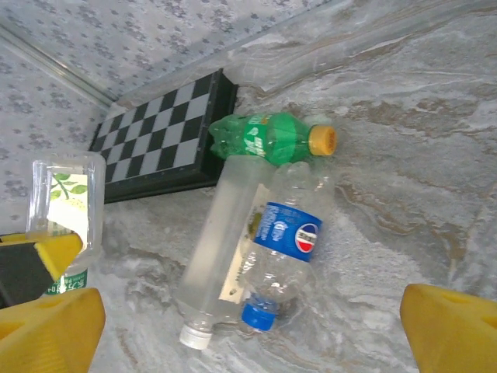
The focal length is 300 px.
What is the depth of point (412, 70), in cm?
32.1
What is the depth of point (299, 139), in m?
0.316
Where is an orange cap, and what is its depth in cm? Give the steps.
Location: (323, 139)
Endpoints: (322, 125), (322, 155)
Span in the image = 155 − 125 = 30 px
Physical span ≈ 2.9 cm
Distance from the camera = focal length × physical span / span in the image = 300 × 2.9 / 30 = 29.0 cm
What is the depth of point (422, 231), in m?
0.256
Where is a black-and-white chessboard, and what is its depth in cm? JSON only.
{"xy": [154, 147], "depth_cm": 48.5}
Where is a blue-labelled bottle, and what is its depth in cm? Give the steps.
Location: (276, 268)
Endpoints: (255, 328), (310, 173)
Span in the image = √((310 − 255)² + (328 − 173)²) = 164 px
Physical span ≈ 15.1 cm
Distance from the camera = focal length × physical span / span in the image = 300 × 15.1 / 164 = 27.6 cm
